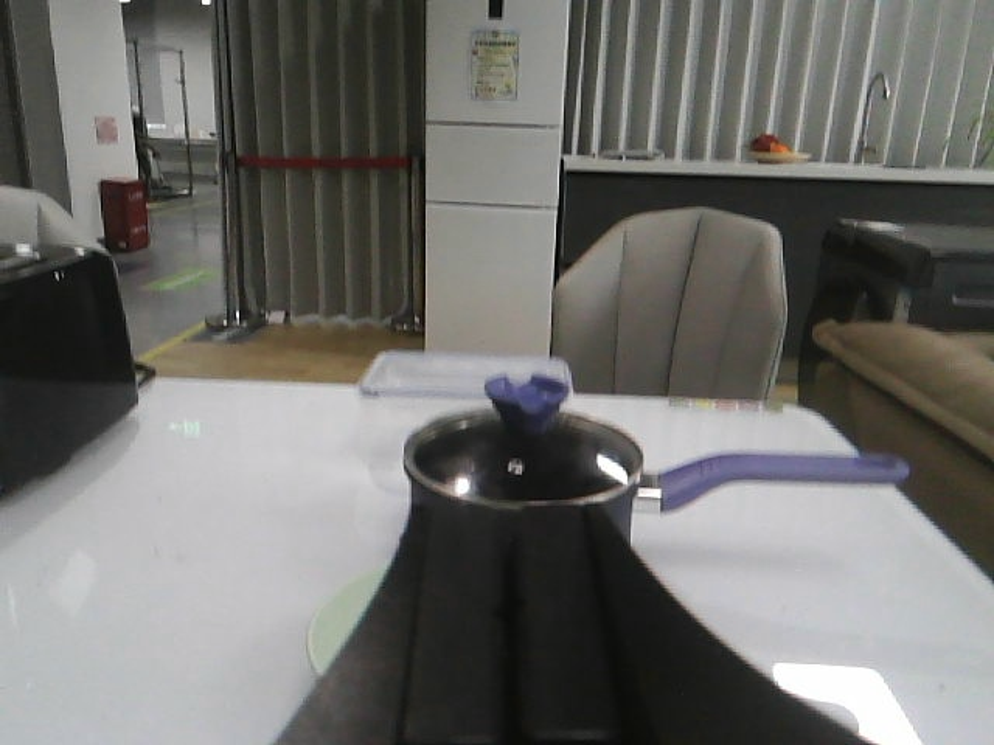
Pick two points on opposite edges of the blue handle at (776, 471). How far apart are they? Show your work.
Physical size ≈ 16.6 cm
Edges: (661, 486), (900, 457)
Size in the image = √((900 - 661)² + (486 - 457)²) = 241 px
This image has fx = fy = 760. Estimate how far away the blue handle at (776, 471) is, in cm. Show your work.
Distance = focal length × physical size / size in the image = 760 × 16.6 / 241 = 52.3 cm
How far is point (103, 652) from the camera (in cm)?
47.3
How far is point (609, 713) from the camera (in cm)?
7.6
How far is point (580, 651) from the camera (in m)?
0.085
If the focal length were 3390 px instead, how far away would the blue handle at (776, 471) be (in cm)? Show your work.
Distance = focal length × physical size / size in the image = 3390 × 16.6 / 241 = 233.5 cm
